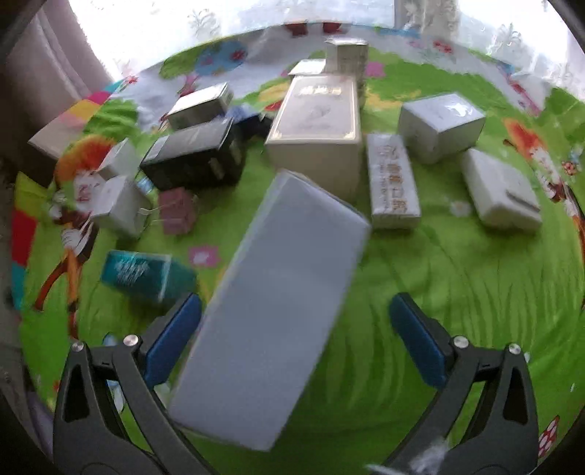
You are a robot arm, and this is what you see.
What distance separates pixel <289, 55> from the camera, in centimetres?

28.5

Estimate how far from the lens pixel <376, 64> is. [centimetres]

24.4

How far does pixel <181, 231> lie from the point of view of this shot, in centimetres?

15.4

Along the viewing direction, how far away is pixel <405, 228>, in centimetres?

13.4

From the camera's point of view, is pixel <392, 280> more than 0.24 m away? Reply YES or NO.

NO.

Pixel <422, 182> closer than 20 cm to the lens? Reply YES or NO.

YES.

